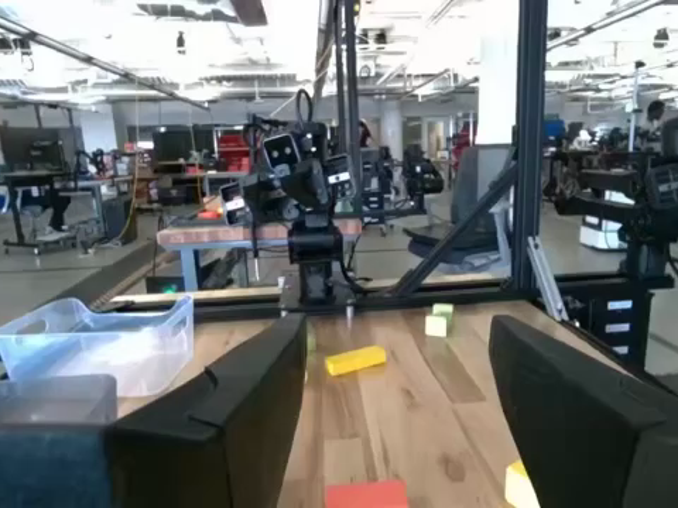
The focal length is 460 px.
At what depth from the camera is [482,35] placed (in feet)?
12.90

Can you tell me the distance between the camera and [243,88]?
16.056 ft

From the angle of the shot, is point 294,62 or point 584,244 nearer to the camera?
point 584,244

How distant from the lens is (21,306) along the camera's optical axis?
3.64 m

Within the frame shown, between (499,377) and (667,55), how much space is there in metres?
5.63

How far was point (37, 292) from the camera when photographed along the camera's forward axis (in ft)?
12.84

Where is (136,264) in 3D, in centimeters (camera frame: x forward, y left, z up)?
(466.7, 201.4, -10.7)

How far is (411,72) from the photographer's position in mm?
4584

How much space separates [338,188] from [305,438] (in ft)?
1.02

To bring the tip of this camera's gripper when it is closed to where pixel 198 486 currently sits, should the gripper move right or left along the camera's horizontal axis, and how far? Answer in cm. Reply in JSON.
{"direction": "left", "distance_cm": 3.2}

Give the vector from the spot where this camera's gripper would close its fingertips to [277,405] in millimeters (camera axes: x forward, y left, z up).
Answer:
(-29, 27, -6)

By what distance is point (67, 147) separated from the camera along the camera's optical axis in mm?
5052

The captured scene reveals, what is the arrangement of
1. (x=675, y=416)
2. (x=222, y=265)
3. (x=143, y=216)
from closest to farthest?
(x=675, y=416) < (x=222, y=265) < (x=143, y=216)

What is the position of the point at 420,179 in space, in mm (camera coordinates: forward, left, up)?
(1967, -353, 320)

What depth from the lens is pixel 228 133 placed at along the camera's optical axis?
500.8cm

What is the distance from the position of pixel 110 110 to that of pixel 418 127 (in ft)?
10.68

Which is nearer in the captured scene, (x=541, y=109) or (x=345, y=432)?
(x=345, y=432)

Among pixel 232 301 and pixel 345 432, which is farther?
pixel 232 301

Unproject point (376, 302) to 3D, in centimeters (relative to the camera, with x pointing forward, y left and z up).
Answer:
(76.6, -6.4, -8.2)

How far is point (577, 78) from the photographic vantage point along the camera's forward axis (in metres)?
4.50

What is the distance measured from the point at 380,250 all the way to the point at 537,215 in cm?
305.8

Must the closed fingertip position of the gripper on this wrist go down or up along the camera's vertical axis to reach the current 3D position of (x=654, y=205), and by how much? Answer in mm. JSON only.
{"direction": "up", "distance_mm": 103}

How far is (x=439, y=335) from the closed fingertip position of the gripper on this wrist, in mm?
568

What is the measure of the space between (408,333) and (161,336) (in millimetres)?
334

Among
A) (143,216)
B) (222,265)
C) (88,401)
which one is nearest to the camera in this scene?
(88,401)

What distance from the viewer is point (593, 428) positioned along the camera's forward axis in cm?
6.7

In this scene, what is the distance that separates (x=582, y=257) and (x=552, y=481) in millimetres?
3677
